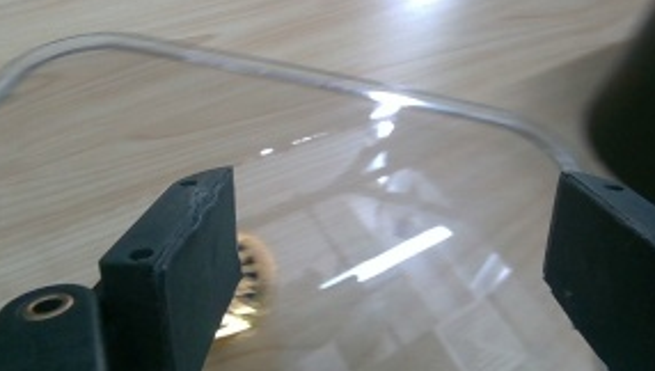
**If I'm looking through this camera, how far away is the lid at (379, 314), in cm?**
The camera is 16.0 cm from the lid at (379, 314).

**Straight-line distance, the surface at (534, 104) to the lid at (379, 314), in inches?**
Estimated: 5.3 in.

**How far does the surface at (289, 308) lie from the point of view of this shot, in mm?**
160 mm.

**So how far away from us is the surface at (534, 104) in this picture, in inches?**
It's about 9.2 in away.

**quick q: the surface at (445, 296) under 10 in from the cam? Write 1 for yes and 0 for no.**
1

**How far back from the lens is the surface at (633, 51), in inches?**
Somewhere near 7.5 in.

